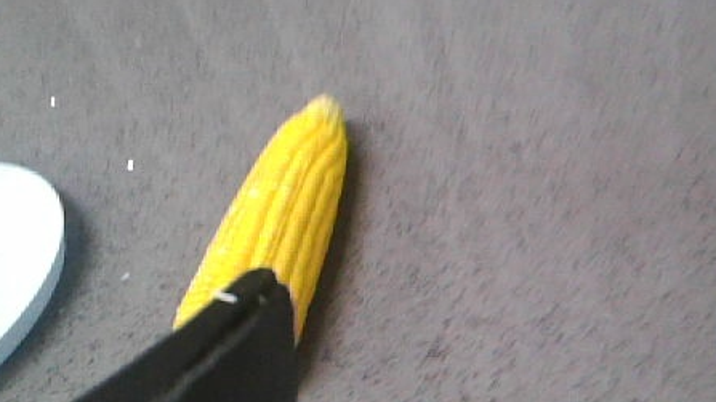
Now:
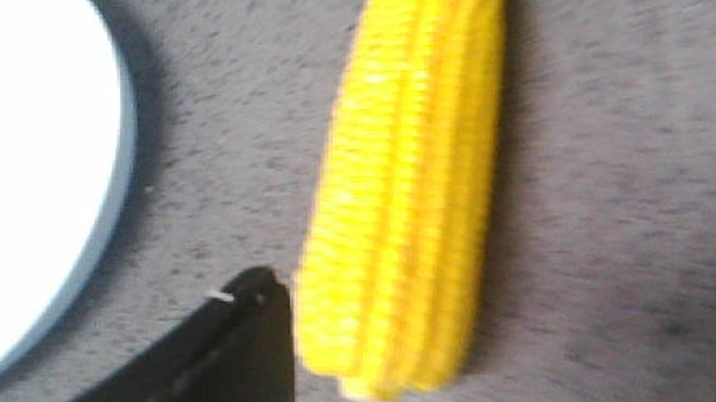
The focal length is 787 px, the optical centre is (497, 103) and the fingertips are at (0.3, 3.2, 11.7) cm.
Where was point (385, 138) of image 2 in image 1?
[254, 221]
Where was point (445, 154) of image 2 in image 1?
[293, 232]
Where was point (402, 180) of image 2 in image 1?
[263, 241]
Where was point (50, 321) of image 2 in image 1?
out of view
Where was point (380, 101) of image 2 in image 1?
[254, 204]
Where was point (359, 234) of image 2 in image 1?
[228, 268]
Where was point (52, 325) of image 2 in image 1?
out of view
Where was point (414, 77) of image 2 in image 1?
[279, 194]
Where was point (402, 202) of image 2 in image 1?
[260, 252]
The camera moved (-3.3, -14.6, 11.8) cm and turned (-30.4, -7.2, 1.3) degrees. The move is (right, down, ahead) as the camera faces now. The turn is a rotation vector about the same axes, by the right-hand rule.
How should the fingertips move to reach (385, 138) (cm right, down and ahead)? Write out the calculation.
In image 1: (254, 221)
Lens distortion: small
Without the rotation = (254, 221) rotated by (30.4, 7.2, -1.3) degrees = (347, -206)
Parallax in y = -206 − 138 = -344 px
Pixels from centre = -206 − 103 = -309 px
Depth = (focal length × move down − pixels from centre × move ahead) ÷ parallax = (787 × (-14.6) − (-309) × 11.8) ÷ (-344) = (-11490.2 − (-3646.2)) ÷ (-344) = -7844 ÷ (-344) = 22.8 cm
Right of the camera = (x − centre x) × depth ÷ focal length = (385 − 497) × 22.8 ÷ 787 = -3.2 cm
Down from the camera = (y − centre y) × depth ÷ focal length = (138 − 103) × 22.8 ÷ 787 = 1.0 cm
Offset = (right, down, depth) − fingertips = (-3.2, 1.0, 22.8) − (0.3, 3.2, 11.7) = (-3.5, -2.2, 11.1) cm
Between the fingers? no
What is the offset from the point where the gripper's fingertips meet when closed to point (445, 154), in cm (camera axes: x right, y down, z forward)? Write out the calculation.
In image 1: (293, 232)
Lens distortion: small
Without the rotation = (293, 232) rotated by (30.4, 7.2, -1.3) degrees = (388, -195)
Parallax in y = -195 − 154 = -349 px
Pixels from centre = -195 − 103 = -298 px
Depth = (focal length × move down − pixels from centre × move ahead) ÷ parallax = (787 × (-14.6) − (-298) × 11.8) ÷ (-349) = (-11490.2 − (-3516.4)) ÷ (-349) = -7973.8 ÷ (-349) = 22.8 cm
Right of the camera = (x − centre x) × depth ÷ focal length = (445 − 497) × 22.8 ÷ 787 = -1.5 cm
Down from the camera = (y − centre y) × depth ÷ focal length = (154 − 103) × 22.8 ÷ 787 = 1.5 cm
Offset = (right, down, depth) − fingertips = (-1.5, 1.5, 22.8) − (0.3, 3.2, 11.7) = (-1.8, -1.7, 11.1) cm
Between the fingers? no
